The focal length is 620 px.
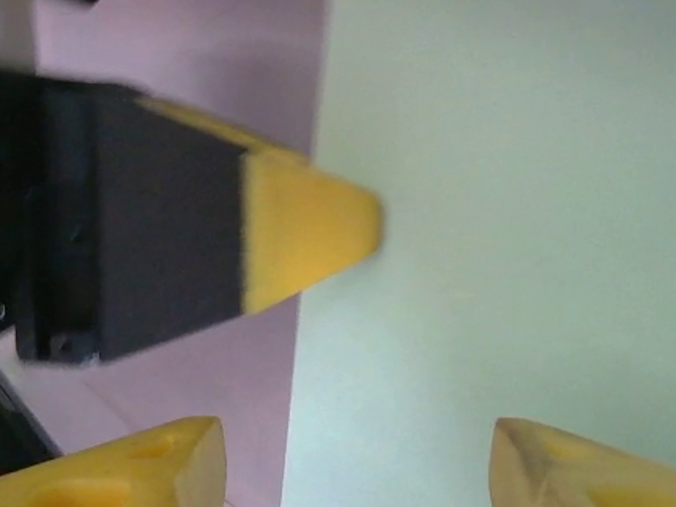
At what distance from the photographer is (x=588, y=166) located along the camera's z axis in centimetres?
14.0

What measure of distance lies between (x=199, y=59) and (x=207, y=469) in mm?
199

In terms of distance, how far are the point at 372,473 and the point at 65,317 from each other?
100 millimetres

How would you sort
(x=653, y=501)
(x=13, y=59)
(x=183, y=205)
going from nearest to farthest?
(x=653, y=501)
(x=183, y=205)
(x=13, y=59)

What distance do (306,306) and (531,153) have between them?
0.089 m

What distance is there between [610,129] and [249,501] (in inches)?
7.29

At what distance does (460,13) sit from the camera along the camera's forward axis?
0.531 feet

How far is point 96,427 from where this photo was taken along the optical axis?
0.333 meters

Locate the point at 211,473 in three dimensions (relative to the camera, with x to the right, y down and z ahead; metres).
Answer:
(-0.018, 0.031, 0.090)

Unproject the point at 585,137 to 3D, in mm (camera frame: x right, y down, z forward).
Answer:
(57, -27, 140)

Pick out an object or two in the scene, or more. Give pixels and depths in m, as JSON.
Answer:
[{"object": "sheet", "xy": [558, 162], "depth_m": 0.145}]

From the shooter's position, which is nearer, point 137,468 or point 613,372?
point 137,468

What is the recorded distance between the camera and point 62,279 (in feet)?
0.465

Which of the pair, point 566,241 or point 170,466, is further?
point 566,241

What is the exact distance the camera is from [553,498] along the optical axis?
0.069 metres

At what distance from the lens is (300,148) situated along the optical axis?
209 millimetres

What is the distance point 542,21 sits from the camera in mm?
146

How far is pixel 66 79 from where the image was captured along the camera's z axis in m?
0.144
